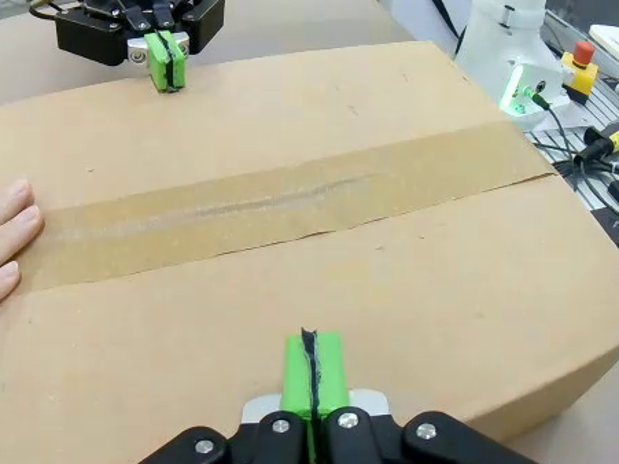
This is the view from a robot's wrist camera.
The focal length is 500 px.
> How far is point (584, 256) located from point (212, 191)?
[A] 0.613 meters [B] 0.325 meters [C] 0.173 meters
[C] 0.173 meters
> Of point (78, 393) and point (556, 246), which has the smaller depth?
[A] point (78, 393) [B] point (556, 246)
[A] point (78, 393)
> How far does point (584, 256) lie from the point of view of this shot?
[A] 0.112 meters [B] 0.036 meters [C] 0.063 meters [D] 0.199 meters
[D] 0.199 meters
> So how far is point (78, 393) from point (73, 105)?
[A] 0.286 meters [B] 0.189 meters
[B] 0.189 meters
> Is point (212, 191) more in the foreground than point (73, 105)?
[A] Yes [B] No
[A] Yes
